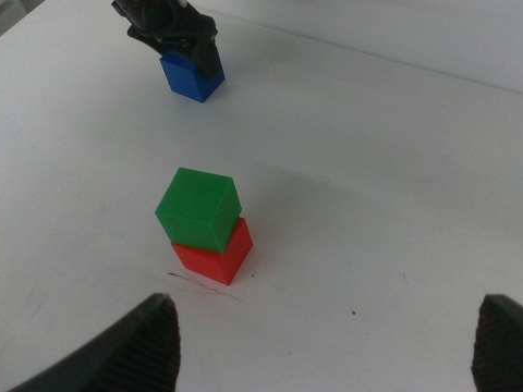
> What is the projected distance from the fingertips to the green block along the approach direction?
Approx. 27.7 centimeters.
> What direction, left or right, puts the gripper in line with the green block?
For the green block, it's left.
